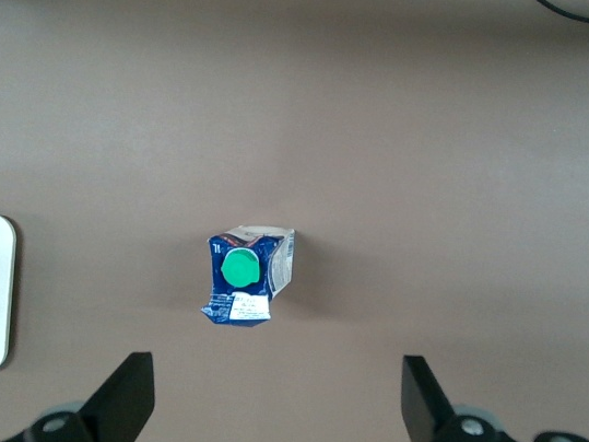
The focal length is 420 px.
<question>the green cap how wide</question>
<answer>approximately 34mm</answer>
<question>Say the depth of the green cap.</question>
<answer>approximately 370mm</answer>
